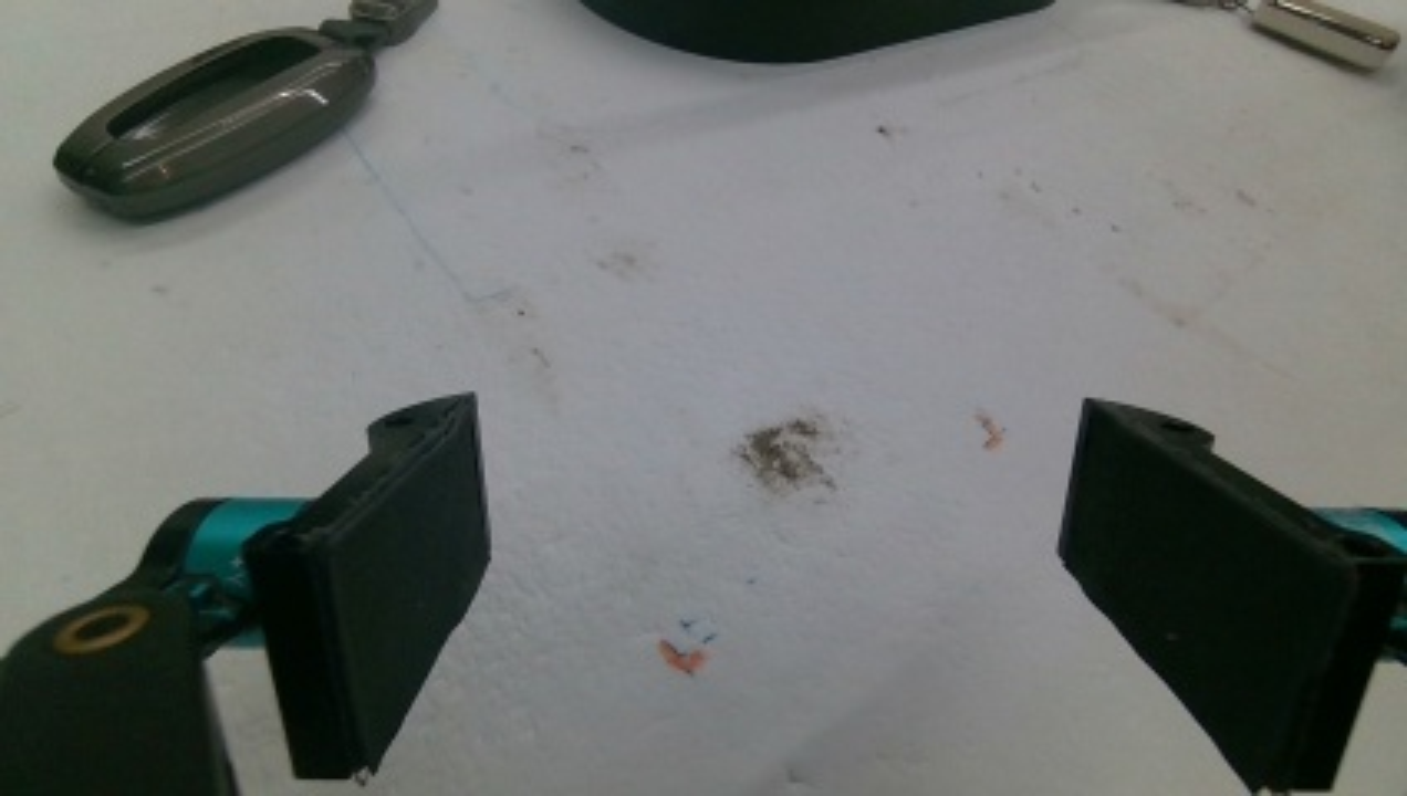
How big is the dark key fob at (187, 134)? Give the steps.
True size ≈ 8.8 cm
Edges: (72, 187), (368, 51)
Apparent size = √((368 − 72)² + (187 − 51)²) = 326 px
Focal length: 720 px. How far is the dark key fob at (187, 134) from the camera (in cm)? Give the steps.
Distance = focal length × true size ÷ apparent size = 720 × 8.8 ÷ 326 = 19.4 cm
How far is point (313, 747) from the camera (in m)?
0.066
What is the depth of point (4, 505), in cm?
13.7
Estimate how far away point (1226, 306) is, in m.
0.235
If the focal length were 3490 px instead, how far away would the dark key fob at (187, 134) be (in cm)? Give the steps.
Distance = focal length × true size ÷ apparent size = 3490 × 8.8 ÷ 326 = 94.2 cm
